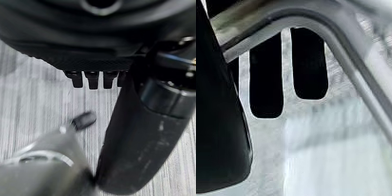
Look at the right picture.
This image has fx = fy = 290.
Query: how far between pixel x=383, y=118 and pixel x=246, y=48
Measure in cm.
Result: ~6.1 cm
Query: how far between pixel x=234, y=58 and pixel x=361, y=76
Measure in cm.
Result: ~4.6 cm
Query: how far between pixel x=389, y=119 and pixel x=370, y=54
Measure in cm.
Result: ~2.8 cm
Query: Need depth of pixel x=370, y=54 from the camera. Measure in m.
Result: 0.105 m or so.
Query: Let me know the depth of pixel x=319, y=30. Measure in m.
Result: 0.097 m, roughly.
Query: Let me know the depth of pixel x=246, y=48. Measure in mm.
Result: Approximately 91 mm.
